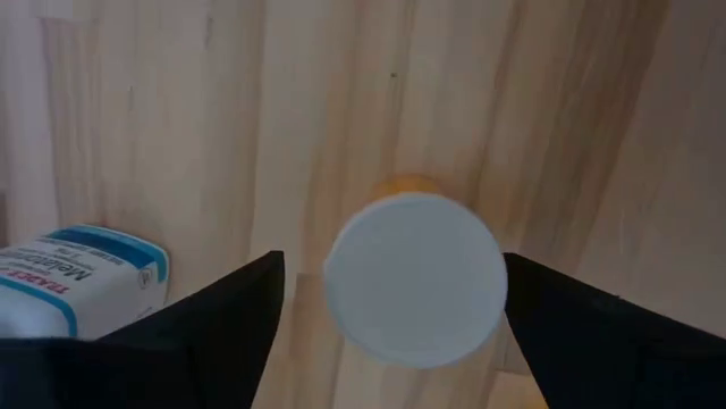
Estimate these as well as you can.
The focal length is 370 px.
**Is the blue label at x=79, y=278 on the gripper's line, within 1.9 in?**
No.

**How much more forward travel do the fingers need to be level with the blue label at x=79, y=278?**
1.5 cm.

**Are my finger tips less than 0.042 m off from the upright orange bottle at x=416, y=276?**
Yes.

